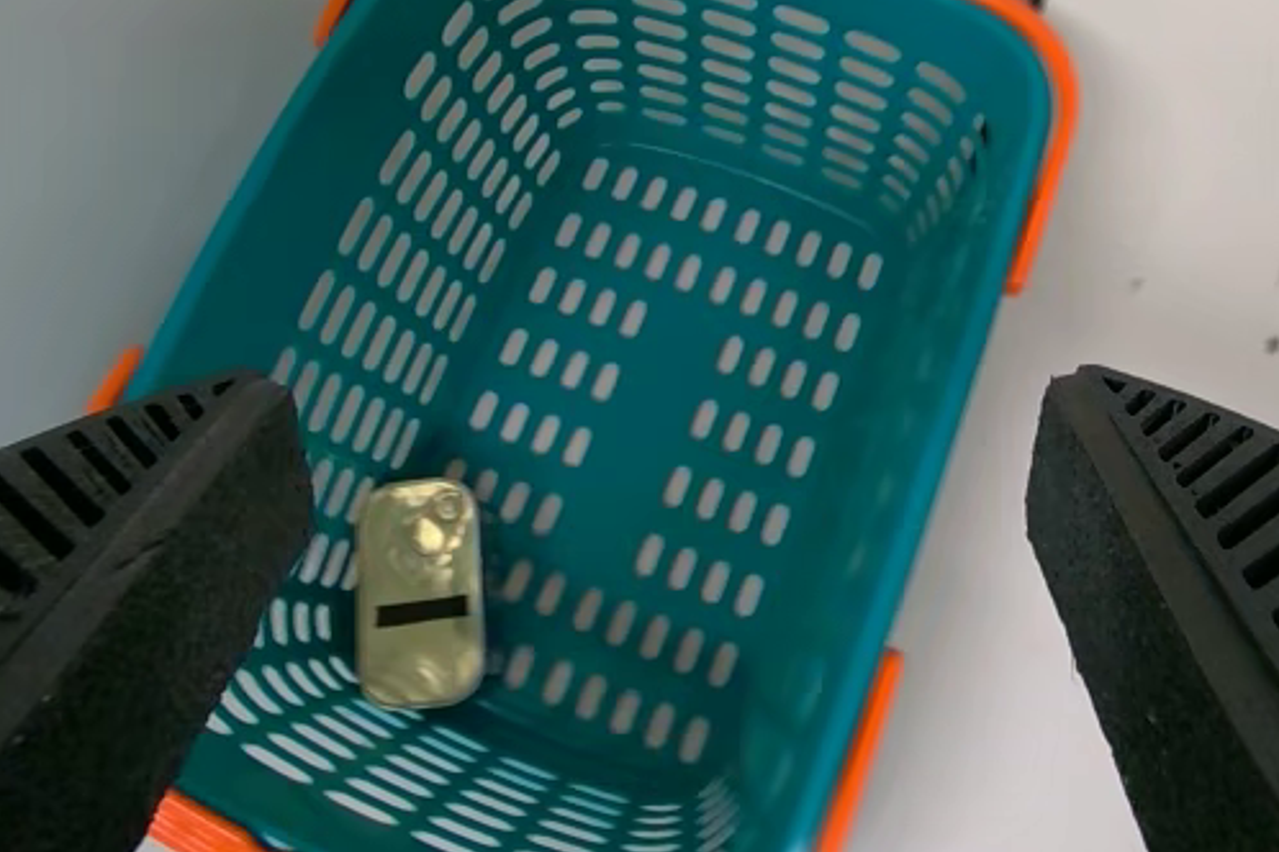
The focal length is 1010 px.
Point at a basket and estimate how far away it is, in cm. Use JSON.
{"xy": [645, 188], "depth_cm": 56.7}
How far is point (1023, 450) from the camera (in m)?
0.383
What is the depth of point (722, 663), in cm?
48.9
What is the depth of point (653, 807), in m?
0.441
